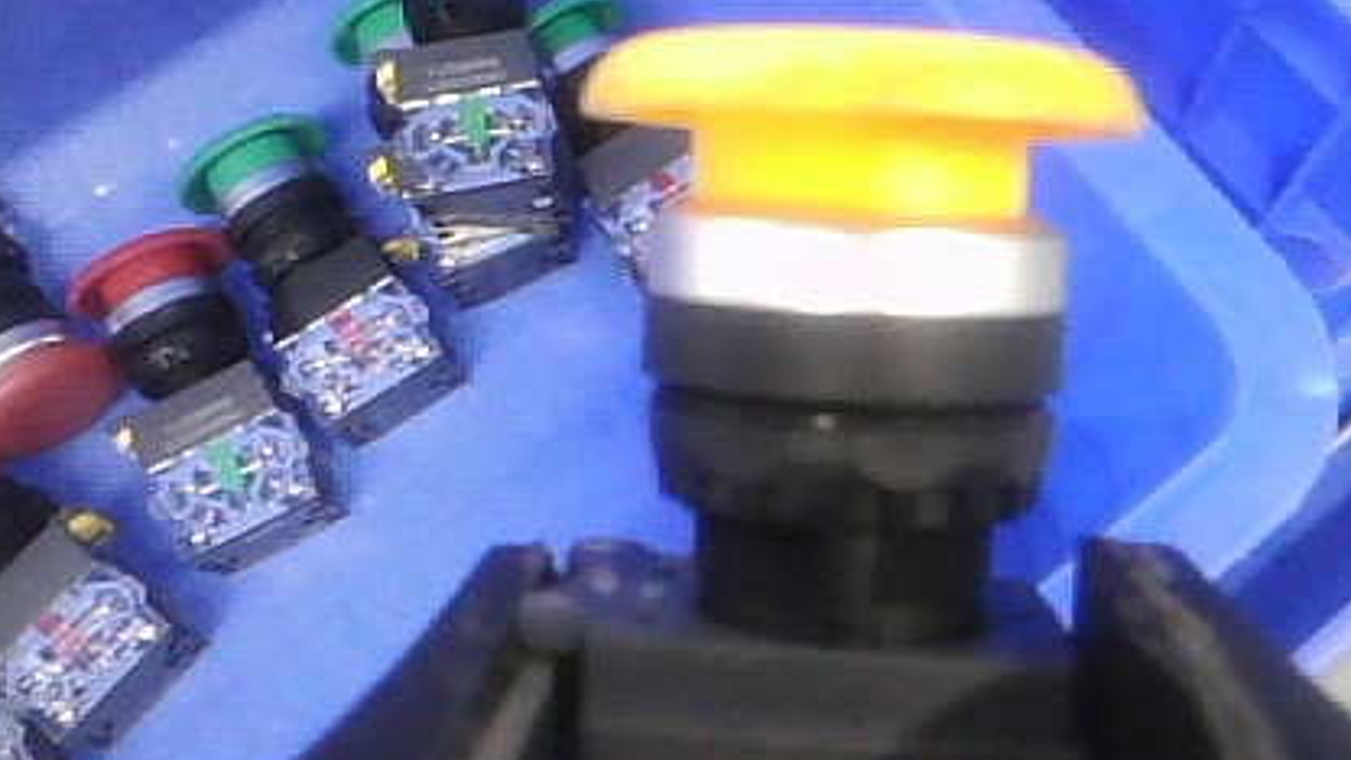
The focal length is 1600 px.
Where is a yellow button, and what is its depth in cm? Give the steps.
Position in the image: (823, 121)
Edges: (585, 113), (1124, 133)
Apparent size = √((1124 − 585)² + (133 − 113)²) = 539 px
True size ≈ 3.8 cm
Depth = focal length × true size / apparent size = 1600 × 3.8 / 539 = 11.3 cm
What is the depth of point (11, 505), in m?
0.367
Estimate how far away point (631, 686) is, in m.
0.100
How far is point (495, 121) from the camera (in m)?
0.364
